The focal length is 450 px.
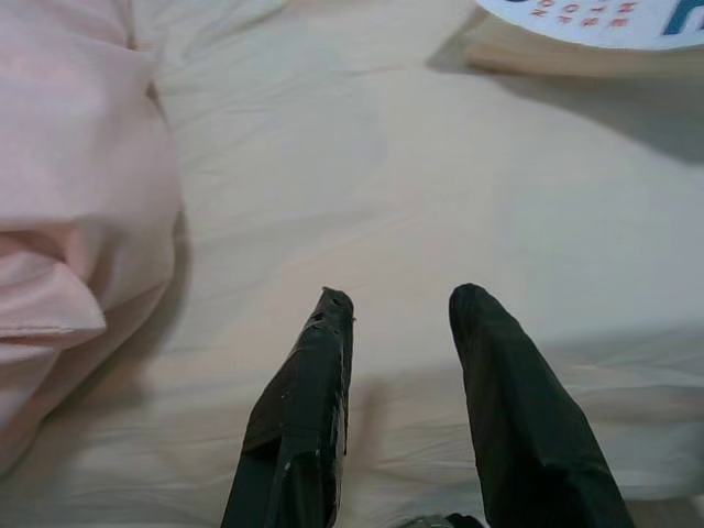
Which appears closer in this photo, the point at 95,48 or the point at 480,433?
the point at 480,433

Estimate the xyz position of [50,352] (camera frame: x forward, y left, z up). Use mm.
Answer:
(122, 84, -23)

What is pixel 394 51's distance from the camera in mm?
320

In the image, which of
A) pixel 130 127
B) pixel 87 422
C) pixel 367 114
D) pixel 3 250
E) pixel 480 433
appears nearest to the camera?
pixel 480 433

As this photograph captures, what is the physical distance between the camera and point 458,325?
0.340 feet

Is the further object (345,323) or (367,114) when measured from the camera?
(367,114)

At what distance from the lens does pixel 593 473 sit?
6.0 centimetres

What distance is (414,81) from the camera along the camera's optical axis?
0.977 feet

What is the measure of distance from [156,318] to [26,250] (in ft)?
0.355

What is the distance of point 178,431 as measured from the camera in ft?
0.673

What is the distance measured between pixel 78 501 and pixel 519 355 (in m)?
0.256

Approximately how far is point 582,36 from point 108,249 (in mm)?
293

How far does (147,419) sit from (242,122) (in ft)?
0.611

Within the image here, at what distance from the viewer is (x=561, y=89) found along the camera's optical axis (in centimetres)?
27.7

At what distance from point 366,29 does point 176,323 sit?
0.855 feet

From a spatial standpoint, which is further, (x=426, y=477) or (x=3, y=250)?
(x=426, y=477)

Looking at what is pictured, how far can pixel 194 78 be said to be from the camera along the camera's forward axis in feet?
1.063

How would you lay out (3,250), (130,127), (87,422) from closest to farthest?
(3,250) < (130,127) < (87,422)

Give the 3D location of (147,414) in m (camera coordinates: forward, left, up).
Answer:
(0.206, 0.096, -0.067)

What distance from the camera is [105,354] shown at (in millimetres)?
209

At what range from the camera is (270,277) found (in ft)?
0.736

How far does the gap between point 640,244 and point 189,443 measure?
0.232m

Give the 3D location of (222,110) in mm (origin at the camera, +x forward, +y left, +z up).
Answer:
(299, 90, 105)
